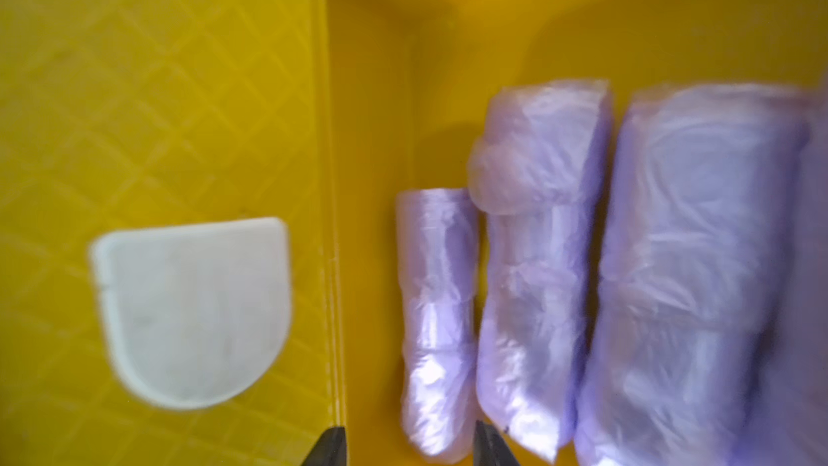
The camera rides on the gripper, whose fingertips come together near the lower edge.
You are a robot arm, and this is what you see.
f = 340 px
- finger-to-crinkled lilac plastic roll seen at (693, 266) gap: 3.2 inches.
